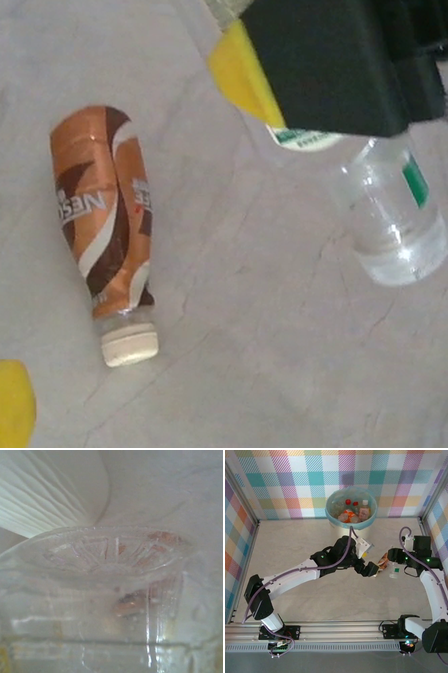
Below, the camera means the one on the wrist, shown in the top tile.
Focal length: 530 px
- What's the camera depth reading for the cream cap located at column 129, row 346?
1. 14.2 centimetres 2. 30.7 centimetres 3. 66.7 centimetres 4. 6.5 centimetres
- 2
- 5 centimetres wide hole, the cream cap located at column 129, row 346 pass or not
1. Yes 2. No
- 1
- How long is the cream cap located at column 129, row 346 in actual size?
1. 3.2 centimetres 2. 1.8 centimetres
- 1
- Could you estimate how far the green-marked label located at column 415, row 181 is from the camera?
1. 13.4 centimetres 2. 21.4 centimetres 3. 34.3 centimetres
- 2
